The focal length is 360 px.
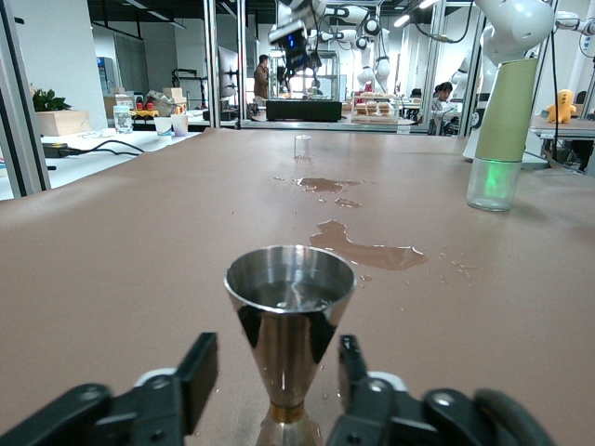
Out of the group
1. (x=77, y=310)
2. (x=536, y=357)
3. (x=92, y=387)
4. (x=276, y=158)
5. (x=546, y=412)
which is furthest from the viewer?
(x=276, y=158)

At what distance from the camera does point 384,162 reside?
3.287 ft

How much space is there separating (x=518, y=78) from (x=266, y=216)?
43.9 cm

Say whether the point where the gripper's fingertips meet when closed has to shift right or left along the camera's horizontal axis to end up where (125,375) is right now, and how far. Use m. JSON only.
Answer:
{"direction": "left", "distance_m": 0.107}

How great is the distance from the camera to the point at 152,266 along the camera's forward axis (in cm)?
38.9

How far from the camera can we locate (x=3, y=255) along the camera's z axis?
0.402 metres

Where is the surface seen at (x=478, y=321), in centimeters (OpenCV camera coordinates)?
(15.4, 8.1, 30.9)

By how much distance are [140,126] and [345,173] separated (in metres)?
1.883

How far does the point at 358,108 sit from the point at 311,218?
213.8 centimetres

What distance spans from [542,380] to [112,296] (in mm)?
352

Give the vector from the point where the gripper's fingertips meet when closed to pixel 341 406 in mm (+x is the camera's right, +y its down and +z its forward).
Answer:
(36, 48, 56)

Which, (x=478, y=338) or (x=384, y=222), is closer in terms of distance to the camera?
(x=478, y=338)

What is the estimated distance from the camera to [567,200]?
0.674 meters

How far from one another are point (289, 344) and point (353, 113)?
2.571 metres

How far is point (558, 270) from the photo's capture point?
0.399m

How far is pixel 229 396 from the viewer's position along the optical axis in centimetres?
22.7

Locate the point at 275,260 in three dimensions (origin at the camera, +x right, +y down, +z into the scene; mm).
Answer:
(-10, 14, 154)

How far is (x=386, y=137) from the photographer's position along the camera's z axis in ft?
5.085

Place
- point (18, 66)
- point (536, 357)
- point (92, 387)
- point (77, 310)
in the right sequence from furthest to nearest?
point (18, 66)
point (77, 310)
point (536, 357)
point (92, 387)

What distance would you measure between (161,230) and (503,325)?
412 millimetres

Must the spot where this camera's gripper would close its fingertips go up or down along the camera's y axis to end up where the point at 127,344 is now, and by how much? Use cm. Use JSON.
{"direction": "down", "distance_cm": 2.6}

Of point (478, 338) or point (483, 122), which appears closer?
point (478, 338)

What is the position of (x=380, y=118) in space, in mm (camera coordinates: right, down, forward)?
(546, -737, 2442)

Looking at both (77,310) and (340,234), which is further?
(340,234)

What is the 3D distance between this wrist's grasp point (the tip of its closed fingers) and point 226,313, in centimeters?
15.6

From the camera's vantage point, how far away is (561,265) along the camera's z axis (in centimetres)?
41.5

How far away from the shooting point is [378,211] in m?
0.590
